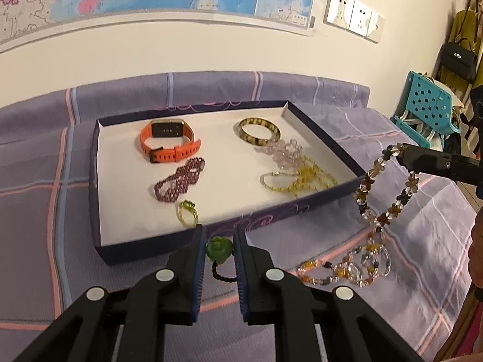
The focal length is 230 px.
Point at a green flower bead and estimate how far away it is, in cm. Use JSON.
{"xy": [219, 248], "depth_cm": 12.0}
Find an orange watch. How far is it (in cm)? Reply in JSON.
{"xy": [159, 129], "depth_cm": 27.7}
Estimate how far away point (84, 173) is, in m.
0.225
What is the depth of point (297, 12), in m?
0.349
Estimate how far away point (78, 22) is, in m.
0.236
